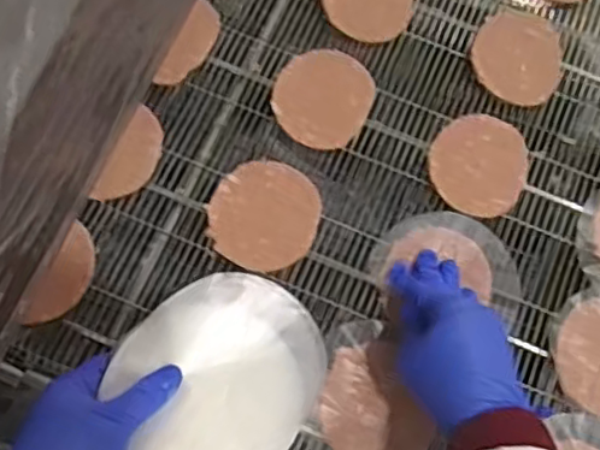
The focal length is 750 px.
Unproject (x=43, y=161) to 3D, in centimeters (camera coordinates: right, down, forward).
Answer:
(-16.5, -4.1, 48.9)

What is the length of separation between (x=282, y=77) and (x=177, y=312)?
10.00 inches

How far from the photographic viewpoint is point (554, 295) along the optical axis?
0.61 metres

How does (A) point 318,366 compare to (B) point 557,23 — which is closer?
(A) point 318,366

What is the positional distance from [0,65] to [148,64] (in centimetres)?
17.1

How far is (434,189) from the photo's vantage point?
0.63 meters

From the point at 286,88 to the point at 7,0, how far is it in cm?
28.1

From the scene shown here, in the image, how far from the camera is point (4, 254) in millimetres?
481

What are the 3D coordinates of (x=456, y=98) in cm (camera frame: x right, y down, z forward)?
(13.9, -11.3, 66.7)

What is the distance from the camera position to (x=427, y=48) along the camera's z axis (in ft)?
2.23

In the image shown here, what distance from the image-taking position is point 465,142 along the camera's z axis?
2.127 feet

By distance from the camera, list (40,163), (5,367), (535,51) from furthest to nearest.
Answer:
(535,51), (5,367), (40,163)

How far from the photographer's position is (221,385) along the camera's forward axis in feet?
1.64

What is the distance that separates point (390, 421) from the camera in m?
0.58

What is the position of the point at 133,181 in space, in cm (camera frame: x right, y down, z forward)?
(-13.8, -3.6, 62.8)

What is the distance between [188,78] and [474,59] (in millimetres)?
254

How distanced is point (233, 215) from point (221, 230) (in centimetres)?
1.6

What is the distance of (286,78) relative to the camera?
66.1 cm

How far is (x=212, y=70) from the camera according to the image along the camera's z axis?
66.8cm

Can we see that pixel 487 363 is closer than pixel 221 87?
Yes

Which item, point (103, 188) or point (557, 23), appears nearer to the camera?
point (103, 188)

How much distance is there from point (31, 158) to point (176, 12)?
194 millimetres

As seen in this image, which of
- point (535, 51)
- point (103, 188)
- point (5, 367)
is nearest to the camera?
point (5, 367)
